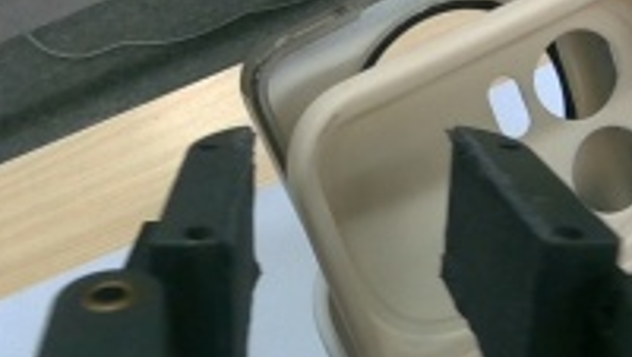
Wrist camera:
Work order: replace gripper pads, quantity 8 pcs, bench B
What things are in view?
Phone cases, a pale wooden surface, a white surface, dark grey material and two black gripper fingers are in view.
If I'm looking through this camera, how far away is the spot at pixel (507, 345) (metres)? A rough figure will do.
It's about 0.08 metres away.
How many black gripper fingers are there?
Two
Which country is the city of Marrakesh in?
Morocco
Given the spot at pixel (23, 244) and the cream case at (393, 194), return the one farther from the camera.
The more distant is the spot at pixel (23, 244).
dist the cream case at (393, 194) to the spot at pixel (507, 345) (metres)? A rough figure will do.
Around 0.05 metres.
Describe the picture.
Two black gripper fingers reach toward a cream phone case lying over a clear, dark-edged one, with pale wood and a white surface beneath.
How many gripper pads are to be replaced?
8 pcs
